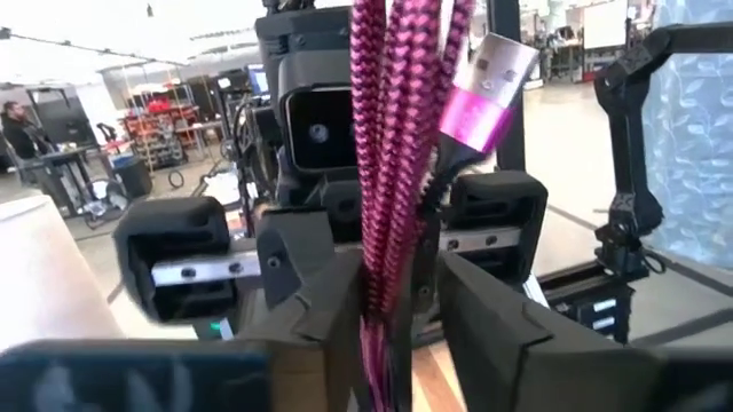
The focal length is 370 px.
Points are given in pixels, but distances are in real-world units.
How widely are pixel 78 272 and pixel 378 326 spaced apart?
0.433m

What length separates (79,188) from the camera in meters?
4.901

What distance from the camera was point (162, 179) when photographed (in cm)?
540.1

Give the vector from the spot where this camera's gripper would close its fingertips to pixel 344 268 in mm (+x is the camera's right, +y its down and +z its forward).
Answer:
(-16, -5, -19)

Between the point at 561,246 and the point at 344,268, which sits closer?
the point at 344,268

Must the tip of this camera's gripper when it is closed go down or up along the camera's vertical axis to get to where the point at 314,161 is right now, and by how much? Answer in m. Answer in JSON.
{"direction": "up", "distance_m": 0.041}

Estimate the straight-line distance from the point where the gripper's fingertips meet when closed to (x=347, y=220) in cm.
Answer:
6.4

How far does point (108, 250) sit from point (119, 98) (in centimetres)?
239.2

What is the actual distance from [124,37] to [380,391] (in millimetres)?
6124

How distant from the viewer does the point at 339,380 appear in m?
0.070

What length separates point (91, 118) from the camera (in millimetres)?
5026

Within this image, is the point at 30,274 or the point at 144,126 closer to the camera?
the point at 30,274

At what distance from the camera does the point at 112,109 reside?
5.110 metres

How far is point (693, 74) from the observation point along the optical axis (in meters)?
1.960

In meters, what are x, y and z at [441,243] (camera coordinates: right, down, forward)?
(0.034, 0.016, 0.176)

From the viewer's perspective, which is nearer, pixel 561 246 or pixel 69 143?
pixel 561 246

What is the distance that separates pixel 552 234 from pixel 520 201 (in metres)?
3.101

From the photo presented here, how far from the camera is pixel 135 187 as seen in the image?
5124 mm

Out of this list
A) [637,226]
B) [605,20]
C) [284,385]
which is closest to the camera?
[284,385]

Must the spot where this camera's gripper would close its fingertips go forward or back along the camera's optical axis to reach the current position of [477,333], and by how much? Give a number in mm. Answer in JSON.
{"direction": "back", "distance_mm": 33}

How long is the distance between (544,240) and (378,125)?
122.52 inches

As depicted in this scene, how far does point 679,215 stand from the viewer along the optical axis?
2.220 metres

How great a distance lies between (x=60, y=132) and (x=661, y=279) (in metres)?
6.558

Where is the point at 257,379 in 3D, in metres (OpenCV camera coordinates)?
(-0.011, 0.016, 0.035)

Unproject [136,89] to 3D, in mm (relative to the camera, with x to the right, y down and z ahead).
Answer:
(-3256, -1679, 5154)

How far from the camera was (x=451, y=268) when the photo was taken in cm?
9.2

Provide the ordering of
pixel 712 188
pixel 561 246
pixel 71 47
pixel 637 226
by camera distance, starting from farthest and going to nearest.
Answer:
pixel 71 47, pixel 561 246, pixel 712 188, pixel 637 226
